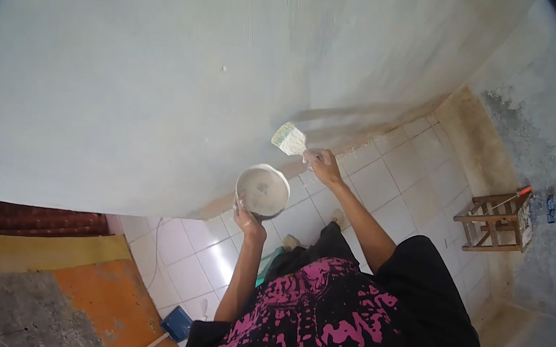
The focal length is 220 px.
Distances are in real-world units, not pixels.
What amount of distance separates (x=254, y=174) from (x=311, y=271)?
33.3 cm

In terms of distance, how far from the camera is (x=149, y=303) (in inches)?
46.87

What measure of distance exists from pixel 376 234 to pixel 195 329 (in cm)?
43.0

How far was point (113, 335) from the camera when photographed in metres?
0.699

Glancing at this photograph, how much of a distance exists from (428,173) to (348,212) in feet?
4.078

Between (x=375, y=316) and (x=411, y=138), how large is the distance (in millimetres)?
1523

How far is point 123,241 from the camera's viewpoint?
1.294 m

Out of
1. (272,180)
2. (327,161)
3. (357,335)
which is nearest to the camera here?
(357,335)

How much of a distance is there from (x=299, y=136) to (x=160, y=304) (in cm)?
156.2

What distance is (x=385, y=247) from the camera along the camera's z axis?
40.1cm

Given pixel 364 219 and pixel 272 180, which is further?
pixel 272 180

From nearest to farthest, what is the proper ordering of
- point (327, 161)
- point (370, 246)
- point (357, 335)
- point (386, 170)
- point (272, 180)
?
point (357, 335) → point (370, 246) → point (327, 161) → point (272, 180) → point (386, 170)

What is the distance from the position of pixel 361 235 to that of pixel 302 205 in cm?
96.6

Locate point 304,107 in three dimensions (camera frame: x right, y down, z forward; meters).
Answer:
(0.072, -0.179, 0.573)

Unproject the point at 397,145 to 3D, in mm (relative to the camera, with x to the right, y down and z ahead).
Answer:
(853, -207, 1386)

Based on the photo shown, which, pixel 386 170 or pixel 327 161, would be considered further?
pixel 386 170

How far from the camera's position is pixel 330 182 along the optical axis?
0.508 m

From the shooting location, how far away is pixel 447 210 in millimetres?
1247

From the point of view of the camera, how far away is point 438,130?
4.507ft

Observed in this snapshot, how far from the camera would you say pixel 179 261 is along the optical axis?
134.0cm

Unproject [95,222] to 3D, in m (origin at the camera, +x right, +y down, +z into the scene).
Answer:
(-1.377, 0.345, 1.186)

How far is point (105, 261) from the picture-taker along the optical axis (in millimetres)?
1022
